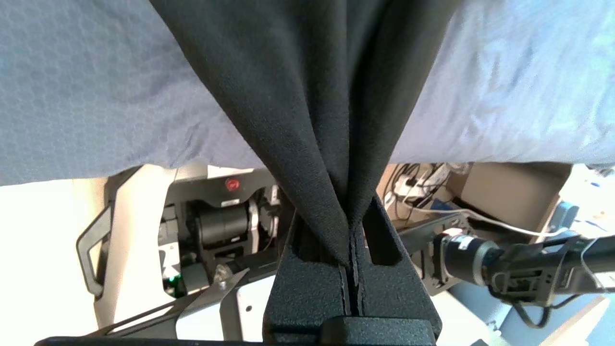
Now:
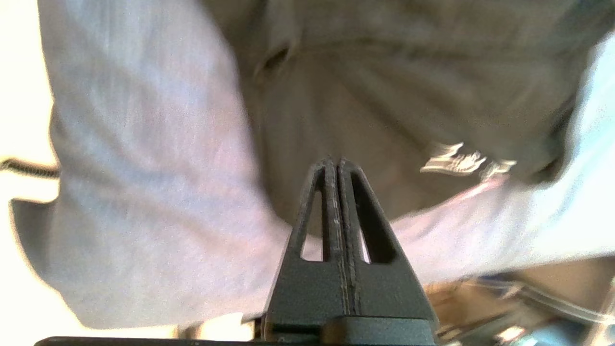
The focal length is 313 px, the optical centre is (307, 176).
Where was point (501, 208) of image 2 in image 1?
[442, 59]
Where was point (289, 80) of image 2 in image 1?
out of view
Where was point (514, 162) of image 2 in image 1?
out of view
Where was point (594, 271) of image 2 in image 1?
[535, 191]
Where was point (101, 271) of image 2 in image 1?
out of view
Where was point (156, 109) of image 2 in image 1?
out of view
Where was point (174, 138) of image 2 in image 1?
out of view
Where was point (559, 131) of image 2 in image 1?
out of view
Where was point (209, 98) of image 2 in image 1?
out of view
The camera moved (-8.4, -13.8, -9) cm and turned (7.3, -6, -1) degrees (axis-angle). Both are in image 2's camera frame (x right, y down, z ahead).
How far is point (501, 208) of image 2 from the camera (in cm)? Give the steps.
Same point in image 1: (442, 59)
Lens distortion: small
Without the rotation = (442, 59) rotated by (-7.3, 6, 1) degrees = (478, 100)
Parallax in y = 100 - 208 = -108 px
Pixels from centre = 100 - 176 = -76 px
Depth = (focal length * move down - pixels from centre * move ahead) / parallax = (313 * (-13.8) - (-76) * (-9)) / (-108) = (-4319.4 - 684) / (-108) = -5003.4 / (-108) = 46.3 cm
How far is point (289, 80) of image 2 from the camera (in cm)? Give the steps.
Same point in image 1: out of view, so can't triangulate
Depth ~ 24.5 cm
